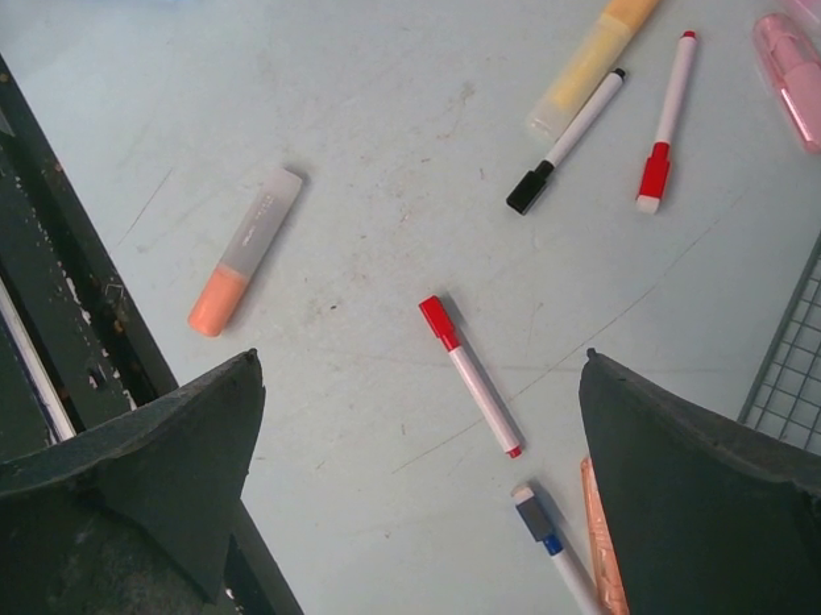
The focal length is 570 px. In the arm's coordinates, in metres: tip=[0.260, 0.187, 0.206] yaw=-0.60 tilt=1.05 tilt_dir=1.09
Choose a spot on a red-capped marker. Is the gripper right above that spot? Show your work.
Red-capped marker: pixel (431, 306)
Spot straight below the gripper: (486, 374)
Offset right in the image ≈ -0.031 m
Offset up in the image ≈ 0.040 m
Image right, in the arm's axes = (cos(yaw), sin(yaw)) = (cos(-0.60), sin(-0.60)) = (0.825, -0.565)
Image up, in the arm's axes = (-sin(yaw), cos(yaw)) = (0.565, 0.825)
Move = offset right × image right + offset up × image up = -0.031 × (0.825, -0.565) + 0.040 × (0.565, 0.825) = (-0.003, 0.051) m
Target = tip + move = (0.260, 0.187) + (-0.003, 0.051) = (0.257, 0.238) m
Length of the move = √((-0.003)² + 0.051²) = 0.051 m
Lined up (within 0.02 m)? 0.051 ≥ 0.02, so no
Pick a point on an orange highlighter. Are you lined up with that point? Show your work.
Orange highlighter: pixel (229, 279)
Spot straight below the gripper: (486, 374)
Offset right in the image ≈ -0.161 m
Offset up in the image ≈ 0.060 m
Image right, in the arm's axes = (cos(yaw), sin(yaw)) = (cos(-0.60), sin(-0.60)) = (0.825, -0.565)
Image up, in the arm's axes = (-sin(yaw), cos(yaw)) = (0.565, 0.825)
Move = offset right × image right + offset up × image up = -0.161 × (0.825, -0.565) + 0.060 × (0.565, 0.825) = (-0.099, 0.140) m
Target = tip + move = (0.260, 0.187) + (-0.099, 0.140) = (0.161, 0.327) m
Length of the move = √((-0.099)² + 0.140²) = 0.171 m
Lined up (within 0.02 m)? 0.171 ≥ 0.02, so no
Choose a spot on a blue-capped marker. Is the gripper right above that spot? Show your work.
Blue-capped marker: pixel (531, 512)
Spot straight below the gripper: (486, 374)
Offset right in the image ≈ 0.024 m
Offset up in the image ≈ -0.077 m
Image right, in the arm's axes = (cos(yaw), sin(yaw)) = (cos(-0.60), sin(-0.60)) = (0.825, -0.565)
Image up, in the arm's axes = (-sin(yaw), cos(yaw)) = (0.565, 0.825)
Move = offset right × image right + offset up × image up = 0.024 × (0.825, -0.565) + (-0.077) × (0.565, 0.825) = (-0.024, -0.077) m
Target = tip + move = (0.260, 0.187) + (-0.024, -0.077) = (0.236, 0.110) m
Length of the move = √((-0.024)² + (-0.077)²) = 0.081 m
Lined up (within 0.02 m)? 0.081 ≥ 0.02, so no
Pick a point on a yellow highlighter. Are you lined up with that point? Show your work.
Yellow highlighter: pixel (625, 15)
Spot straight below the gripper: (486, 374)
Offset right in the image ≈ 0.086 m
Offset up in the image ≈ 0.209 m
Image right, in the arm's axes = (cos(yaw), sin(yaw)) = (cos(-0.60), sin(-0.60)) = (0.825, -0.565)
Image up, in the arm's axes = (-sin(yaw), cos(yaw)) = (0.565, 0.825)
Move = offset right × image right + offset up × image up = 0.086 × (0.825, -0.565) + 0.209 × (0.565, 0.825) = (0.189, 0.124) m
Target = tip + move = (0.260, 0.187) + (0.189, 0.124) = (0.449, 0.311) m
Length of the move = √(0.189² + 0.124²) = 0.226 m
Lined up (within 0.02 m)? 0.226 ≥ 0.02, so no
